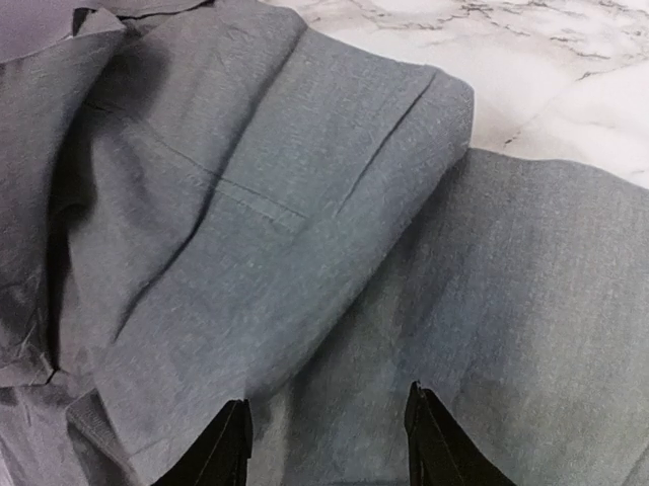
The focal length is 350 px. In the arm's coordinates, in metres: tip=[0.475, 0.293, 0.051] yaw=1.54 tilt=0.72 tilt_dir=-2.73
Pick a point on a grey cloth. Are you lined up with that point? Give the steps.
Grey cloth: at (250, 230)
Going straight down, the gripper lands at: (349, 391)
Gap right in the picture ≈ -0.040 m
Gap up in the picture ≈ 0.064 m
Picture right, in the arm's axes = (cos(yaw), sin(yaw)) = (cos(1.54), sin(1.54)) = (0.031, 1.000)
Picture up, in the arm's axes = (-sin(yaw), cos(yaw)) = (-1.000, 0.031)
Move = gap right × picture right + gap up × picture up = -0.040 × (0.031, 1.000) + 0.064 × (-1.000, 0.031) = (-0.065, -0.038) m
Goal = tip + move = (0.475, 0.293) + (-0.065, -0.038) = (0.410, 0.255) m
Length of the move = √((-0.065)² + (-0.038)²) = 0.075 m
Lined up (within 0.02 m)? 0.075 ≥ 0.02, so no
